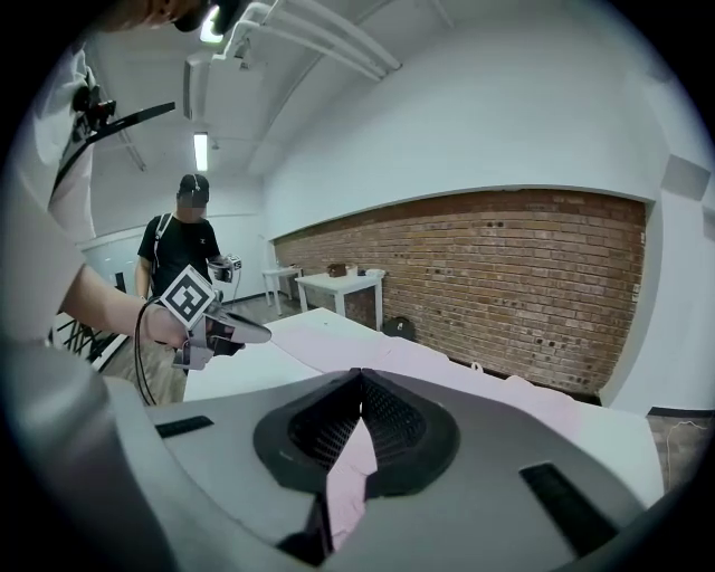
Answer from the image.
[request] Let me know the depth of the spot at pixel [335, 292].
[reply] around 133.7 cm
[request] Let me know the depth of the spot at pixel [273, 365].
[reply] around 41.9 cm
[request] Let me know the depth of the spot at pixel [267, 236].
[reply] around 375.0 cm
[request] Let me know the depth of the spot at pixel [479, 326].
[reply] around 112.9 cm
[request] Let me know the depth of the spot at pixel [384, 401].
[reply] around 7.9 cm
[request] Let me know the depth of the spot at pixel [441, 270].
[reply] around 127.2 cm
